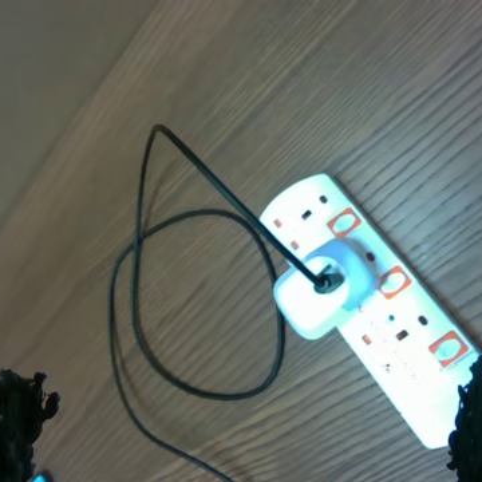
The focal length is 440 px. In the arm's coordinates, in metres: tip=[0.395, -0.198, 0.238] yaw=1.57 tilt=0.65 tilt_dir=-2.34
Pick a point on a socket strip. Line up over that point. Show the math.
Socket strip: at (398, 328)
Where the gripper would land: (414, 293)
Gap right in the image ≈ -0.010 m
Gap up in the image ≈ -0.024 m
Image right, in the arm's axes = (cos(yaw), sin(yaw)) = (cos(1.57), sin(1.57)) = (0.001, 1.000)
Image up, in the arm's axes = (-sin(yaw), cos(yaw)) = (-1.000, 0.001)
Move = gap right × image right + gap up × image up = -0.010 × (0.001, 1.000) + (-0.024) × (-1.000, 0.001) = (0.024, -0.010) m
Target = tip + move = (0.395, -0.198) + (0.024, -0.010) = (0.419, -0.208) m
Length of the move = √(0.024² + (-0.010)²) = 0.026 m
Already lined up (within 0.02 m)? 0.026 ≥ 0.02, so no
